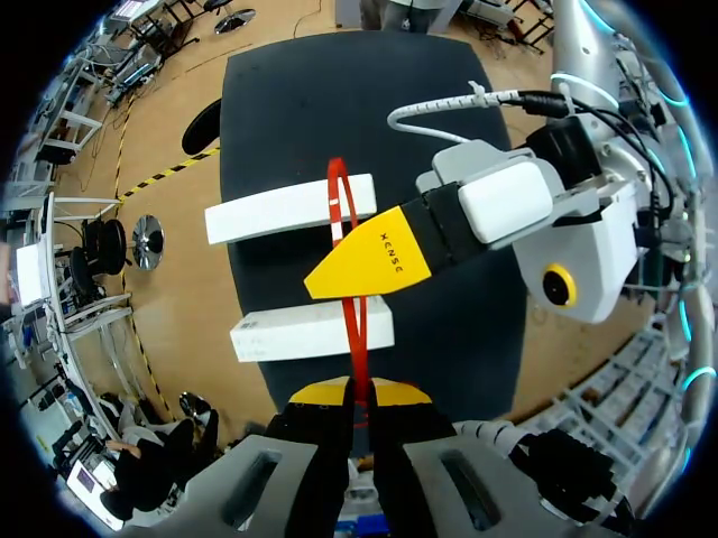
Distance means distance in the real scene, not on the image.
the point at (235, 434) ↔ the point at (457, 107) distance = 2.147 m.
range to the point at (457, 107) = 0.126 m.
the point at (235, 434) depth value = 1.372 m.
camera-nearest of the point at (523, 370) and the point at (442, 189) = The point at (442, 189).
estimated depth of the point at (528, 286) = 0.135 m.
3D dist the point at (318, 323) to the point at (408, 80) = 0.563 m.
